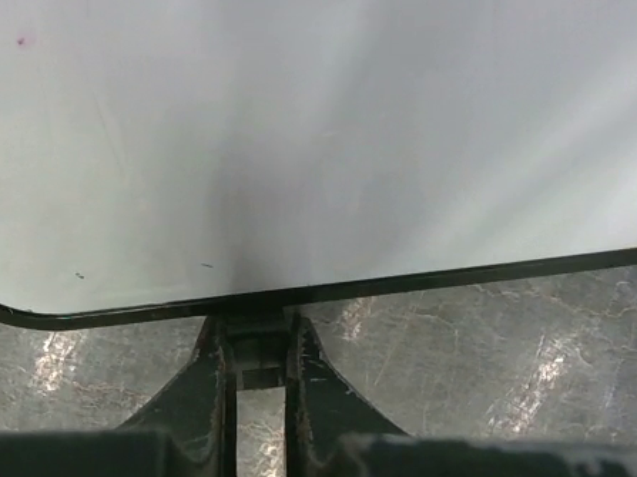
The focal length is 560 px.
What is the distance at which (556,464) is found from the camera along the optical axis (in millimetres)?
35

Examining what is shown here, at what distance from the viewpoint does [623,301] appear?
16.0 centimetres

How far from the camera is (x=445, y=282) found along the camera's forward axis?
0.147 metres

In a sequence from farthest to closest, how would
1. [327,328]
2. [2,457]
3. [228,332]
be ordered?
[327,328]
[228,332]
[2,457]

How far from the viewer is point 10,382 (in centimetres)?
14.8

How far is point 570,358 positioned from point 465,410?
3.3 cm

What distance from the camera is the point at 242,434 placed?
6.23 inches

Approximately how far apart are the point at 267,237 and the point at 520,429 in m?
0.106

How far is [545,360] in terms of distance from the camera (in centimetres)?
16.2

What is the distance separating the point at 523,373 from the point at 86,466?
15.1 cm

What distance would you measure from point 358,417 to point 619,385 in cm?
11.0

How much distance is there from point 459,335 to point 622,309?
0.150ft

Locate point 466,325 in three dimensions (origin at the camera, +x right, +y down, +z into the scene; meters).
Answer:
(0.041, 0.024, 0.157)

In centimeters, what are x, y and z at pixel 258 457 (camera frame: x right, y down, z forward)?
(-1.8, 6.4, 16.0)

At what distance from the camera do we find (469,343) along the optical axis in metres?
0.158

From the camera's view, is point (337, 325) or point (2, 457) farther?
point (337, 325)

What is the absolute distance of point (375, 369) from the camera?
157 mm

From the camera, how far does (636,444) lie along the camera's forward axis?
171 millimetres

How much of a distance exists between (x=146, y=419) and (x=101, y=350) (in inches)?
2.83

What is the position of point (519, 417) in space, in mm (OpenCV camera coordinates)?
(58, 52, 165)

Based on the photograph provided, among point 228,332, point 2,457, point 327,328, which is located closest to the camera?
point 2,457

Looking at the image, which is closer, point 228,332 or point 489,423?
point 228,332
